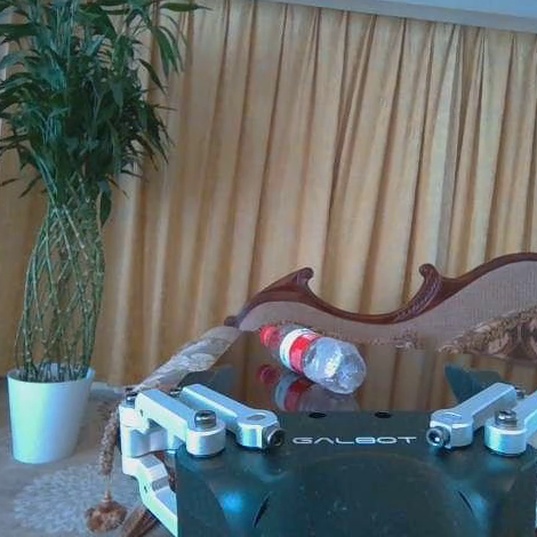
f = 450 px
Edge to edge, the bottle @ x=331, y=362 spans 5.5 centimetres.
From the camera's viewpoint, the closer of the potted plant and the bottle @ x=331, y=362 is the bottle.
